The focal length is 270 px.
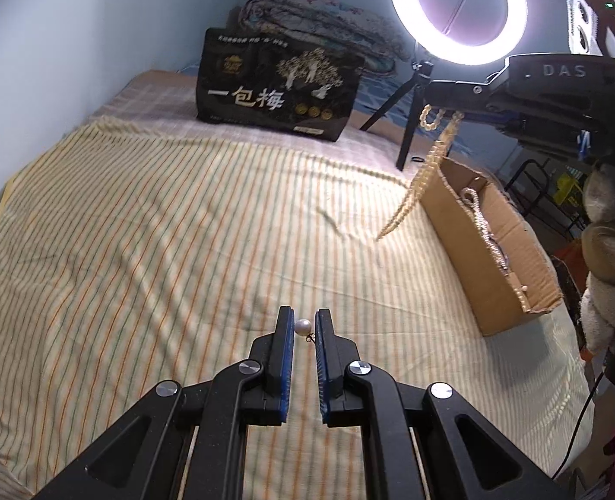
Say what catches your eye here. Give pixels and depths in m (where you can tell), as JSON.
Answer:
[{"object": "striped bedsheet", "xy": [137, 252], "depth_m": 0.187}, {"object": "pearl necklace", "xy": [420, 179]}, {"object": "cardboard box", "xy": [466, 252], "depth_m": 0.270}, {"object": "fuzzy white glove", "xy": [613, 261]}, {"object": "single pearl earring", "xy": [302, 326]}]

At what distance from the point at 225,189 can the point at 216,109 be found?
16.5cm

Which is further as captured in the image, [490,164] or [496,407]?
[490,164]

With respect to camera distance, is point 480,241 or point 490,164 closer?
point 480,241

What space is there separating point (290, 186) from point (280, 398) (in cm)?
25.2

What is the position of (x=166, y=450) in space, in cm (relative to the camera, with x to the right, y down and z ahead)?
(-3.5, 5.0, 4.5)

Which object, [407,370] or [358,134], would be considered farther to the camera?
[358,134]

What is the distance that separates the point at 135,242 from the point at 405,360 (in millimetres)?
250

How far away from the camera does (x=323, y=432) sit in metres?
0.152

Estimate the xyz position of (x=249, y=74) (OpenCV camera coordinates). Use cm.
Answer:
(-8.0, -24.5, 31.0)

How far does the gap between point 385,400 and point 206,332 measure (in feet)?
0.468

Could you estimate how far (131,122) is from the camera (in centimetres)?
28.1

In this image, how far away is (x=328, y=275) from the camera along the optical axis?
234mm

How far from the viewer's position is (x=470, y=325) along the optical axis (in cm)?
24.4

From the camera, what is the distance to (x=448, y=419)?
0.053 metres

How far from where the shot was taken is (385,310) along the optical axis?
0.227 meters

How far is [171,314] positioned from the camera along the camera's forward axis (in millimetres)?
169

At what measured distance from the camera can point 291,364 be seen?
0.286 feet
